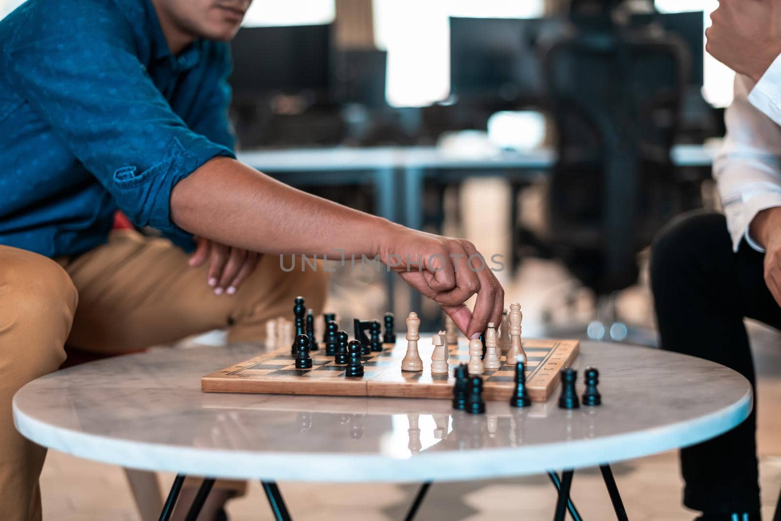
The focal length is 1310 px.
> need distance the surface at (80, 138) to the chess piece at pixel (515, 336)
Tell me briefly.
Looks like 0.60 m.
> Please tell me the depth of the white marble tabletop at pixel (369, 429) as seen from the camera. Tell me briefly.
That's 1.31 m.
> Need depth of the black chess piece at pixel (298, 322) from the camera. Tell me briefly.
1.73 m or so.
> How far is the chess piece at pixel (515, 336) from where the picture was taken? Tell me briefly.
About 1.59 m from the camera.
> What's the spatial distance between the white marble tabletop at pixel (369, 429) and the black chess piece at pixel (298, 322)? Tell me briefly.
Estimated: 0.44 m.
> the wooden chessboard at pixel (391, 375) or the surface at (775, 205) nearer to camera
Tell me briefly.
Should be the wooden chessboard at pixel (391, 375).
